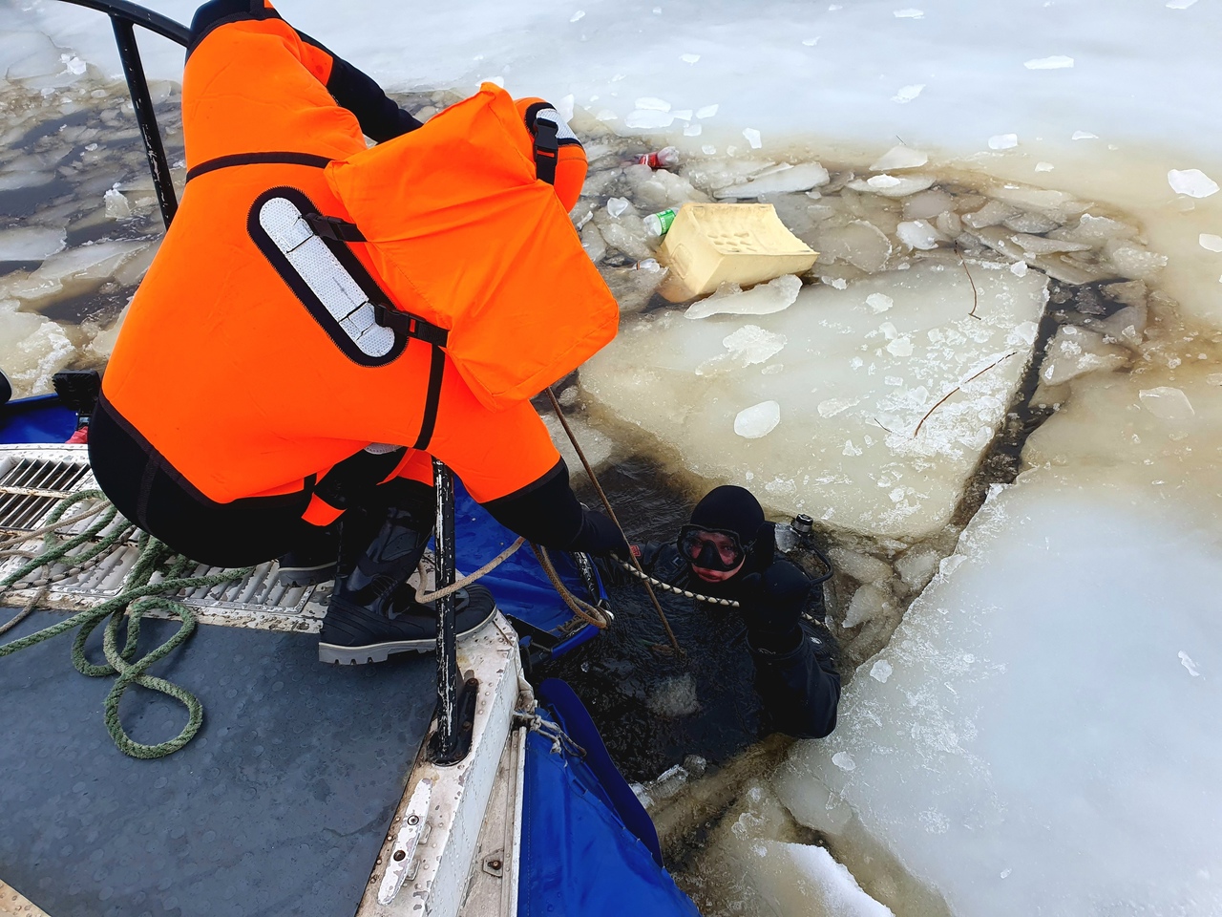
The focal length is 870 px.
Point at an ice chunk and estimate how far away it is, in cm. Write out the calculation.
Position in the image: (749, 300)
Edges: (684, 313), (801, 288)
Apparent size = √((801 − 684)² + (313 − 288)²) = 120 px
Actual size ≈ 39.0 cm
Depth = focal length × actual size / apparent size = 870 × 39.0 / 120 = 282.8 cm
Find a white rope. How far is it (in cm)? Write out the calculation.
Position in the image: (676, 588)
Edges: (616, 559), (741, 607)
Apparent size = √((741 − 616)² + (607 − 559)²) = 134 px
Actual size ≈ 29.5 cm
Depth = focal length × actual size / apparent size = 870 × 29.5 / 134 = 191.5 cm
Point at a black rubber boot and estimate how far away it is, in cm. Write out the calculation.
Position in the image: (384, 582)
Edges: (374, 660), (409, 481)
Apparent size = √((409 − 374)² + (660 − 481)²) = 182 px
Actual size ≈ 30.1 cm
Depth = focal length × actual size / apparent size = 870 × 30.1 / 182 = 143.9 cm
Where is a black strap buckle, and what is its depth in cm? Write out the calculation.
Position in the image: (410, 326)
Edges: (374, 310), (448, 340)
Apparent size = √((448 − 374)² + (340 − 310)²) = 80 px
Actual size ≈ 9.8 cm
Depth = focal length × actual size / apparent size = 870 × 9.8 / 80 = 106.6 cm
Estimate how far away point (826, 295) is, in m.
2.81
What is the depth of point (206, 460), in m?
1.18
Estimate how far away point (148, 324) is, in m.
1.11
